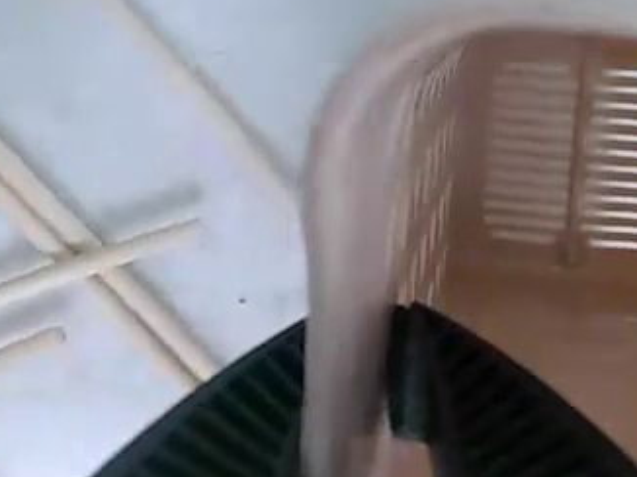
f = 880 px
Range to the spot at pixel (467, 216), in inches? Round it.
I'd estimate 9 in.
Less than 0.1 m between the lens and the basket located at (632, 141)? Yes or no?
no
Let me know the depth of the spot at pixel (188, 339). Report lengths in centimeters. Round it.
I'd say 24 cm.
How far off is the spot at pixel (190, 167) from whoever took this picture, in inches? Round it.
Roughly 9 in from the viewpoint.
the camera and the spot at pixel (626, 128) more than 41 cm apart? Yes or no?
no
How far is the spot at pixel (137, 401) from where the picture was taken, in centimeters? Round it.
Depth: 24 cm.
